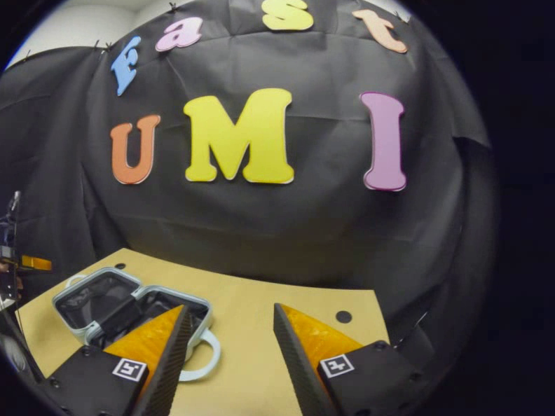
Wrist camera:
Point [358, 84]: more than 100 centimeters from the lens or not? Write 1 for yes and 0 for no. 0
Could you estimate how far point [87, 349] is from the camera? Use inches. 2.1 inches
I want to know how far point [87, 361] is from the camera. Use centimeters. 4.6 centimeters
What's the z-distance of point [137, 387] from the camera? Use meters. 0.043 meters
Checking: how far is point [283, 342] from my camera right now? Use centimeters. 11.4 centimeters
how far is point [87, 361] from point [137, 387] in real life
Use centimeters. 2.8 centimeters
